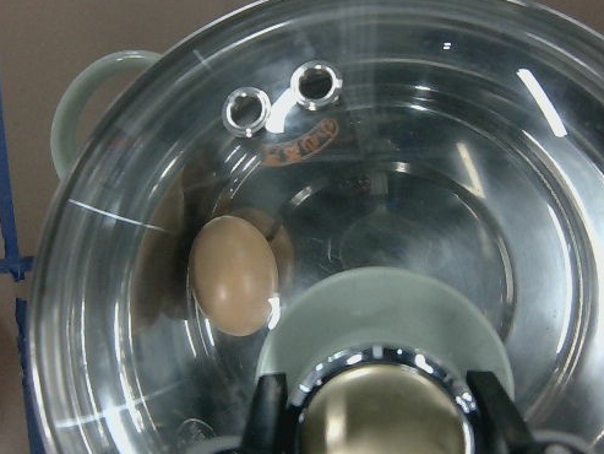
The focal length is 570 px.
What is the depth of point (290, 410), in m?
0.134
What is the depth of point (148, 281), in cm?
23.2
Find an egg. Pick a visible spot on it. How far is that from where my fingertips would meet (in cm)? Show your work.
Where the fingertips would meet: at (376, 408), depth ≈ 16.0 cm
Egg: at (234, 277), depth ≈ 26.2 cm
Ahead = object depth - fingertip depth = 26.2 - 16.0 = 10.2 cm
Right of the fingertips ≈ -5.9 cm
Down from the fingertips ≈ -2.2 cm
Distance = √(ahead² + right² + down²) = √(10.2² + (-5.9)² + (-2.2)²) = 12.0 cm
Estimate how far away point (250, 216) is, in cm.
27.4
